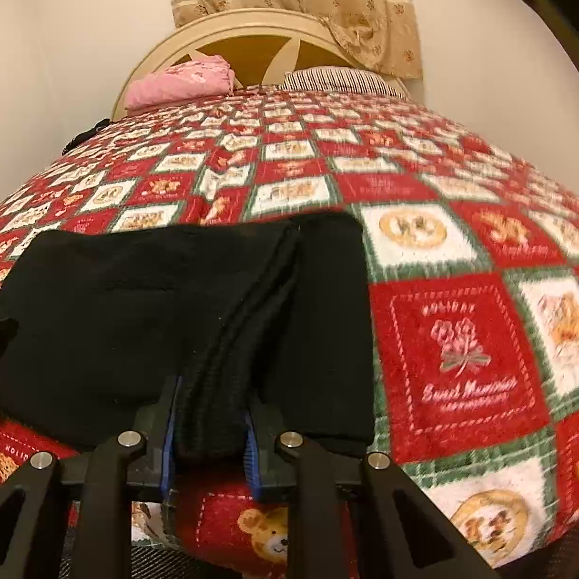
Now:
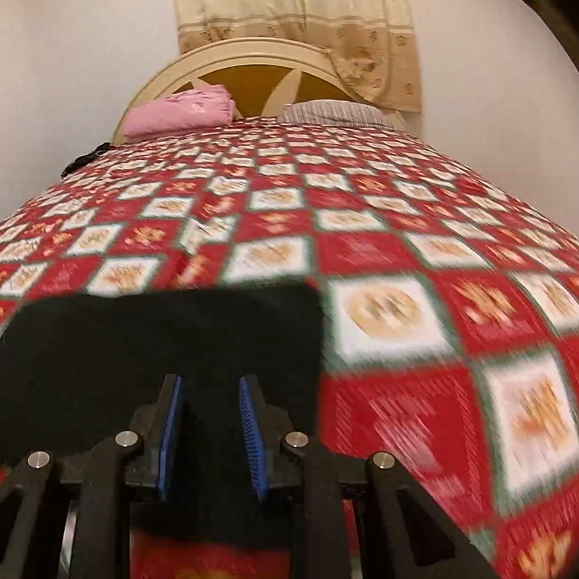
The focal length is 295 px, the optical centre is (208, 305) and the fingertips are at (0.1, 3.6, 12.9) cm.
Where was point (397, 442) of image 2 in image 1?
[447, 338]
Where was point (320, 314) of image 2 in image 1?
[356, 231]
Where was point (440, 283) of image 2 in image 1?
[461, 211]
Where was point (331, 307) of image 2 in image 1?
[363, 225]
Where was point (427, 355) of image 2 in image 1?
[460, 265]
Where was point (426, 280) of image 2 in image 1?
[448, 208]
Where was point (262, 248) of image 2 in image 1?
[283, 187]
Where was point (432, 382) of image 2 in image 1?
[469, 287]
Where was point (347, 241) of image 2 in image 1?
[366, 179]
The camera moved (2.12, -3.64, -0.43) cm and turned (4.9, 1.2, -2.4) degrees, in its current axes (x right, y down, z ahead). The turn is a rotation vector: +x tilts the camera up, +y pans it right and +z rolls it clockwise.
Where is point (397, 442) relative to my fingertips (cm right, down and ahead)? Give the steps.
In image 1: (447, 338)
Lens distortion: too large to triangulate
Depth by eye ≈ 11.0 cm
Right of the camera ≈ 9.2 cm
Down from the camera ≈ 6.7 cm
From the fingertips = (right, down, depth) − fingertips = (9.2, 6.7, 11.0) − (0.1, 3.6, 12.9) = (9.1, 3.1, -1.9) cm
Would closing now pinch that exact spot? no
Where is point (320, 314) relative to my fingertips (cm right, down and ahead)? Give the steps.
In image 1: (356, 231)
Lens distortion: too large to triangulate
Depth by eye ≈ 18.6 cm
Right of the camera ≈ 7.5 cm
Down from the camera ≈ 0.6 cm
From the fingertips = (right, down, depth) − fingertips = (7.5, 0.6, 18.6) − (0.1, 3.6, 12.9) = (7.4, -3.0, 5.7) cm
Would closing now pinch that exact spot? no
